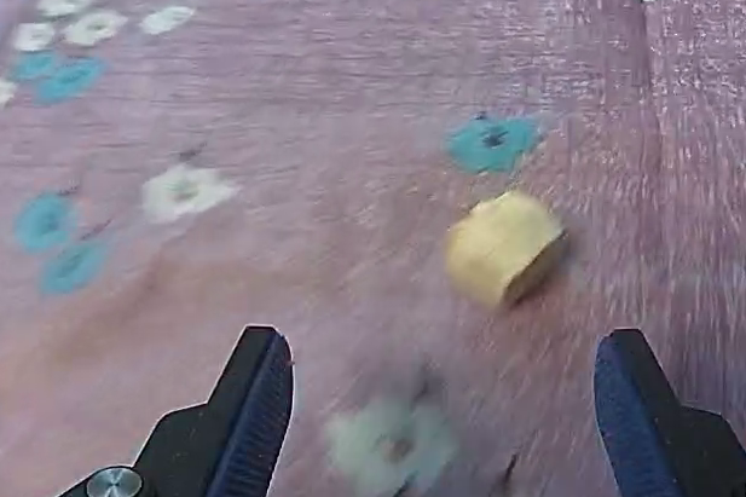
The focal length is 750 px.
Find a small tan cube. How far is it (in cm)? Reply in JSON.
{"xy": [510, 243], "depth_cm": 15.6}
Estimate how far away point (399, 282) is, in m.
0.18
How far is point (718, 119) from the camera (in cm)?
19.5
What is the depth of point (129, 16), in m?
0.27
